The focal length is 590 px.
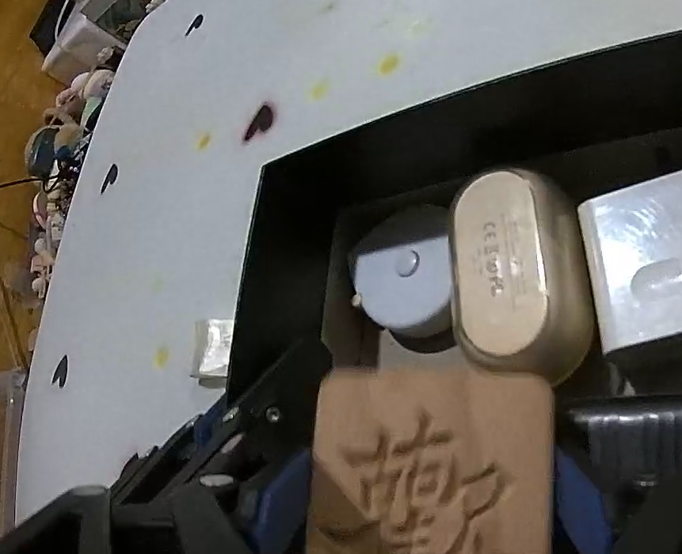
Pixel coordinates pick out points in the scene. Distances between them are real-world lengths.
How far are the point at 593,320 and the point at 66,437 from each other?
0.407m

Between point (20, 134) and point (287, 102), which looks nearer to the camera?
point (287, 102)

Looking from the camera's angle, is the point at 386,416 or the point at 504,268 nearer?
the point at 386,416

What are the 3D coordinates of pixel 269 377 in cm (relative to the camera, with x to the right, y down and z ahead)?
(-2.6, 3.5, 20.5)

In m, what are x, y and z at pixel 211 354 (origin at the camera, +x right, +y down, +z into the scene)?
(-0.071, 0.041, 0.314)

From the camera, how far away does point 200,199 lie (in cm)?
38.9

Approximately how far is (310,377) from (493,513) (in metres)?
0.125

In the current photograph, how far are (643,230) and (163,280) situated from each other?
311 mm

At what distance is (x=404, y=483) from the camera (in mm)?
111

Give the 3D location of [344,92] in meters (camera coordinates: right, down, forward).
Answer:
(0.000, -0.105, 0.326)

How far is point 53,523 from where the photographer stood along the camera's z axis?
77 millimetres

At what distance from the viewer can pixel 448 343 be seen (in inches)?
8.79

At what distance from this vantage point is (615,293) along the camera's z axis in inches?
6.24

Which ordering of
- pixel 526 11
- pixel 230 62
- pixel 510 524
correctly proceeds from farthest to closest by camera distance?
1. pixel 230 62
2. pixel 526 11
3. pixel 510 524

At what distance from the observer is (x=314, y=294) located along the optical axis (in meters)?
0.236

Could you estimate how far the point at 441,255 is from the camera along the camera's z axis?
219 millimetres

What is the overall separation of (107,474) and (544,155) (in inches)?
13.28

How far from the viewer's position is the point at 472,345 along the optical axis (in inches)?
6.82

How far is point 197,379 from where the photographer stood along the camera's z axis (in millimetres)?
327

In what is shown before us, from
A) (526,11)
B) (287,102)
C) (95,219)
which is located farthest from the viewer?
(95,219)

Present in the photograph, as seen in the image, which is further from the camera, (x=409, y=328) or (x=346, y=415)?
(x=409, y=328)

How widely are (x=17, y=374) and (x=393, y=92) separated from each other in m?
0.535

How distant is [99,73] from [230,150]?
815 mm
